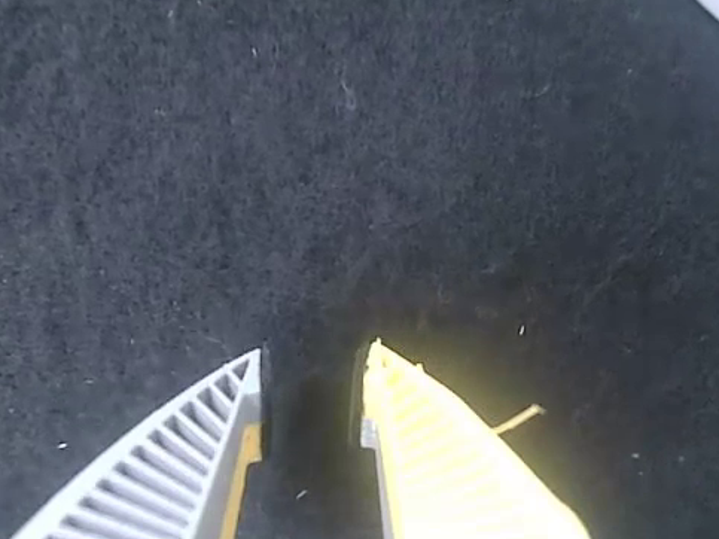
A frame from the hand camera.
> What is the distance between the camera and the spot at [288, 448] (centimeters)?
12.8 cm
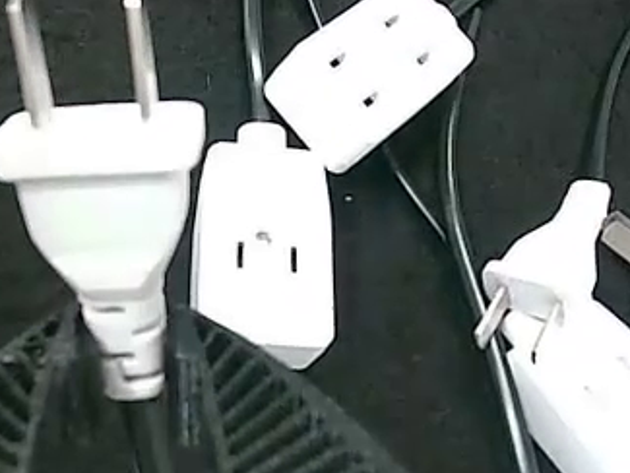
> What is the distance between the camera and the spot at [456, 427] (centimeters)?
21.4 cm
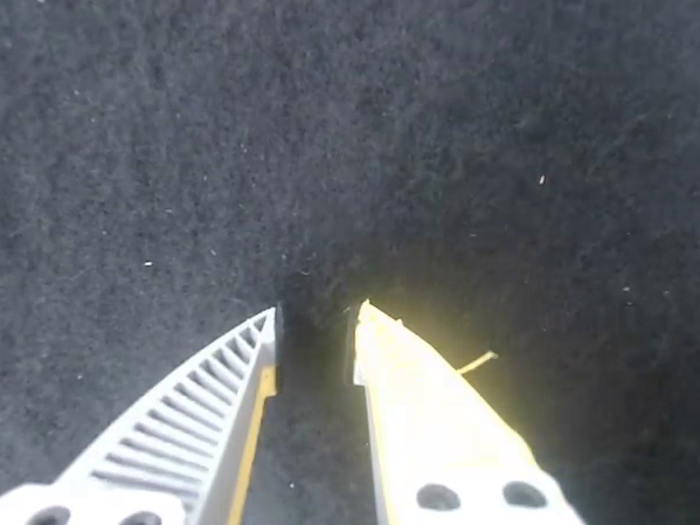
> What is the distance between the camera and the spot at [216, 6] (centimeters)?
11.3 cm
